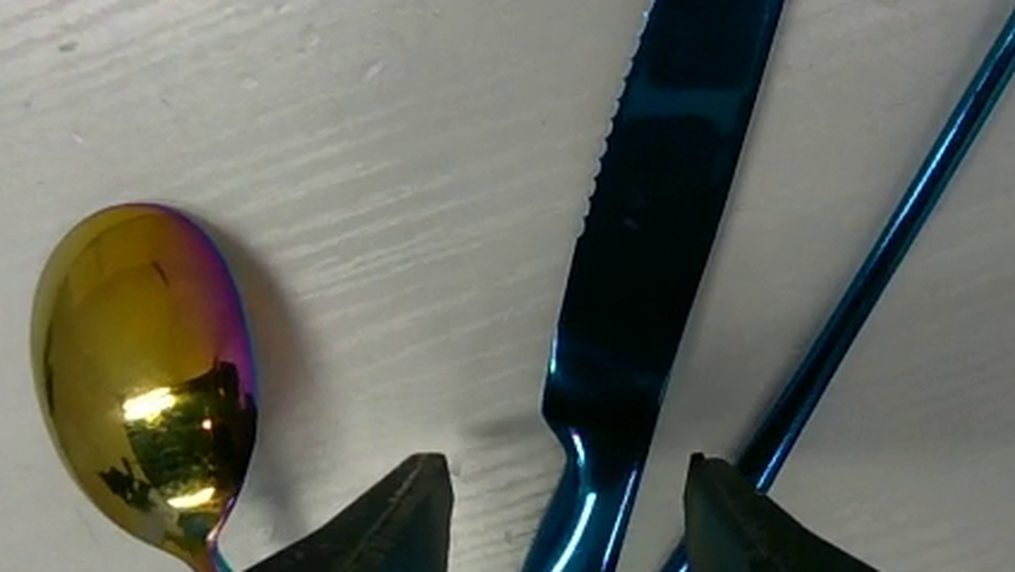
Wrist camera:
Does dragging the slim blue handle at x=896, y=233 leftward take it away from the middle of the image?
No.

If the two objects switched spots, which would shift right in the camera's view, the slim blue handle at x=896, y=233 or the gold spoon at x=144, y=376?
The gold spoon.

Moving your eyes upward from the bottom of the picture, which do you hit first: the gold spoon at x=144, y=376 or the slim blue handle at x=896, y=233?
The gold spoon.

If y grows downward from the top of the photo, does the gold spoon at x=144, y=376 have a smaller y than the slim blue handle at x=896, y=233?
No.

Suppose the image is mirrored so that its top and bottom trade places. Is the gold spoon at x=144, y=376 then on the right or left side?
Left.

